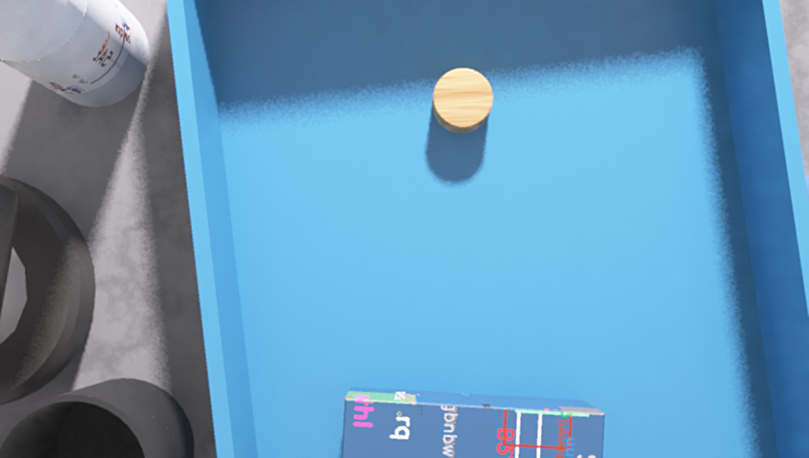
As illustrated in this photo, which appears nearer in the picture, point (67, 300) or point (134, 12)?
point (67, 300)

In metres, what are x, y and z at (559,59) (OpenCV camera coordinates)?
(0.087, -0.095, 0.584)

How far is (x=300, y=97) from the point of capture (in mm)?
583

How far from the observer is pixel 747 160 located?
0.56 meters

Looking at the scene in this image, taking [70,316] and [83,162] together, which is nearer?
[70,316]

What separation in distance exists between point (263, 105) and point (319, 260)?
92mm

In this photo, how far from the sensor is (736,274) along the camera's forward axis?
57.7 cm

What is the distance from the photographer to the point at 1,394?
21.30 inches

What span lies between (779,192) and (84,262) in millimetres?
365

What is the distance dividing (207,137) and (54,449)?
0.630 feet

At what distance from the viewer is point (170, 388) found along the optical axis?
576mm

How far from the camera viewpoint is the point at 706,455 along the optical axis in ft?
1.87

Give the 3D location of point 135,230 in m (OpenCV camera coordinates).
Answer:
(-0.150, 0.001, 0.581)

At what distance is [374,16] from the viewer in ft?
1.92

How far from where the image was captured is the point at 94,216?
22.90 inches

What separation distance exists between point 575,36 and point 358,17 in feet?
0.40
